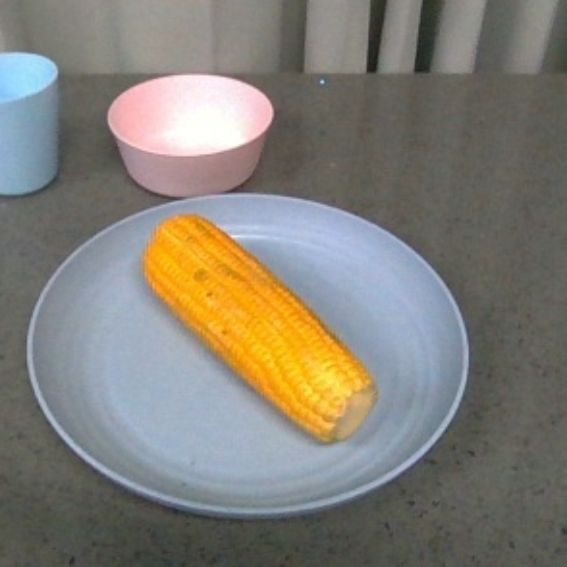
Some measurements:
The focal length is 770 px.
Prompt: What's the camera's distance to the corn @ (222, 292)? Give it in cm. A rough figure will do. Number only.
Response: 39

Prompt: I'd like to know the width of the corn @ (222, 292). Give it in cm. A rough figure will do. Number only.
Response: 5

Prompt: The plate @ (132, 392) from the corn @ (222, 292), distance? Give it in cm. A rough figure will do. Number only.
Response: 7

